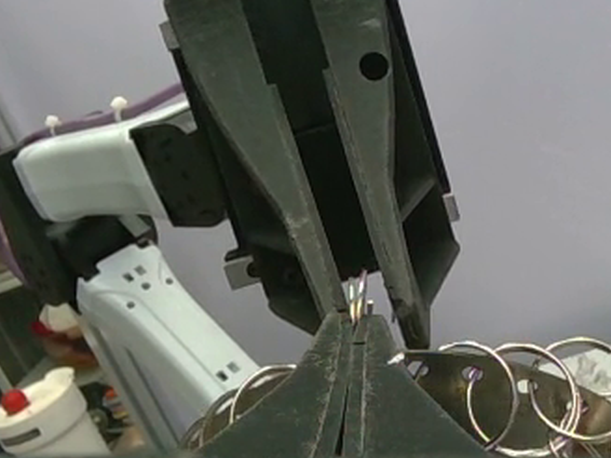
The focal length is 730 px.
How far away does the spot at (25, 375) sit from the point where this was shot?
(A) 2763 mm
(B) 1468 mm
A
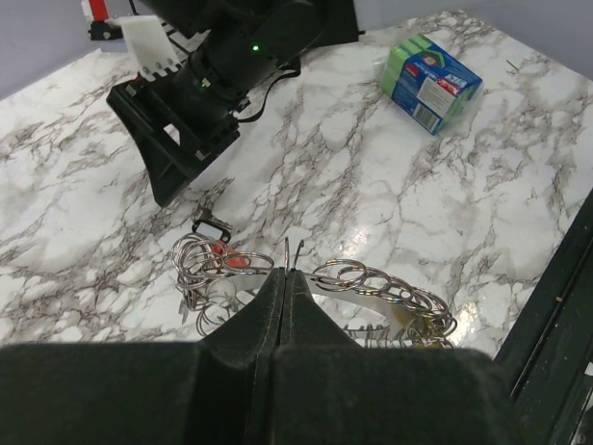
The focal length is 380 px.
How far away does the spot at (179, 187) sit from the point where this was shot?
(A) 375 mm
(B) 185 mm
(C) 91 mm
A
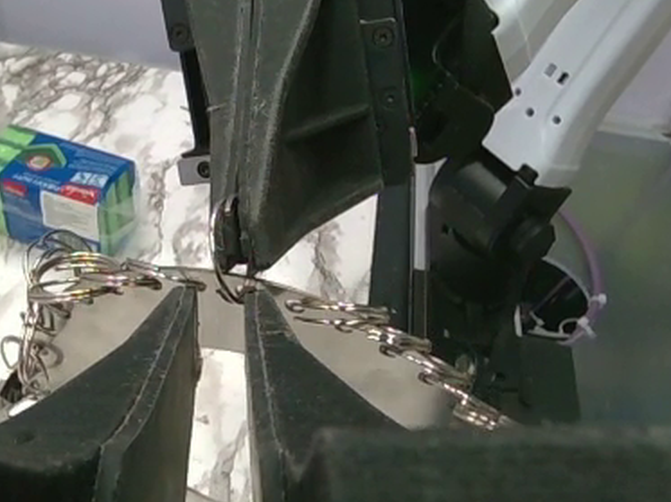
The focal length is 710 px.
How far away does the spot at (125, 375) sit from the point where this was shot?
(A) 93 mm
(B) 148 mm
A
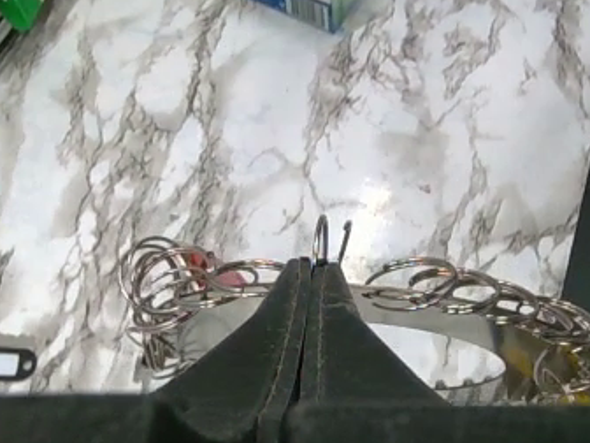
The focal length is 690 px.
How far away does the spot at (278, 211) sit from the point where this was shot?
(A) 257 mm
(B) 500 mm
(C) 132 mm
B
